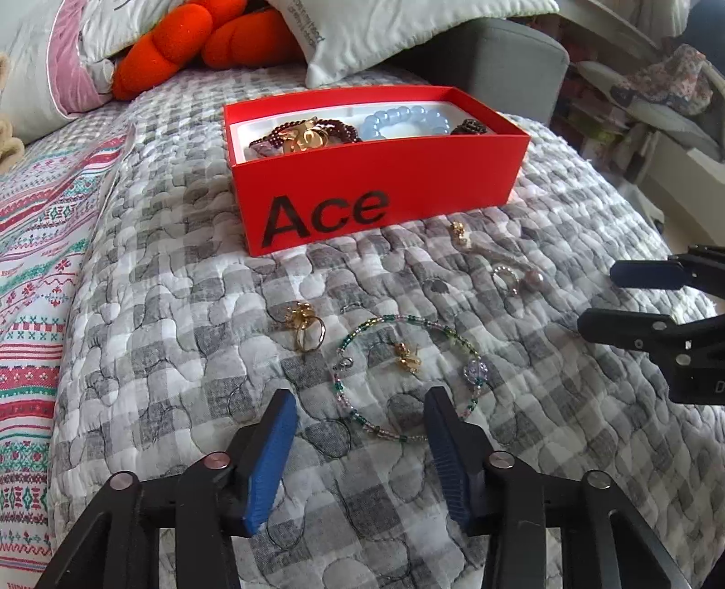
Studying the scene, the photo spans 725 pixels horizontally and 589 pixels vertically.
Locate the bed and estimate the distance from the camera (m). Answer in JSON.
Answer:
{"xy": [181, 317], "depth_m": 0.145}

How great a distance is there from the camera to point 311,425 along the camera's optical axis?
0.391 feet

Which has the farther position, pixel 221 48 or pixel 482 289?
pixel 221 48

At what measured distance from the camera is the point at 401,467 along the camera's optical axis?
112mm

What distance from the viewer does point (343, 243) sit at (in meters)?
0.186

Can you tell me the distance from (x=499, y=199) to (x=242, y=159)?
0.170 meters

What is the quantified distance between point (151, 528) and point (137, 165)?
31.7 cm

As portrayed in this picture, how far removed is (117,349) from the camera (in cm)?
13.2

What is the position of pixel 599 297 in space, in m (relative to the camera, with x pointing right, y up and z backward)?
(0.148, 0.004, -0.172)

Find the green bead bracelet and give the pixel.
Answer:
(408, 376)

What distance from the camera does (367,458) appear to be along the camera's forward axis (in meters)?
0.113

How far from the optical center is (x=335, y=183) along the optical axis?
159mm

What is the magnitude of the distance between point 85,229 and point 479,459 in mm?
354

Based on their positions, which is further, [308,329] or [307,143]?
[307,143]

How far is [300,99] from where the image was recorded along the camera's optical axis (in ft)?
0.638

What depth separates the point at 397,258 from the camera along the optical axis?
0.181 meters

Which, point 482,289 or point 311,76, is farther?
point 311,76

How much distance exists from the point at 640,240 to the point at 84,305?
0.433 meters

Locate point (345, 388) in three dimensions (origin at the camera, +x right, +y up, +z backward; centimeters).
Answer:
(-0.7, -3.3, -13.1)
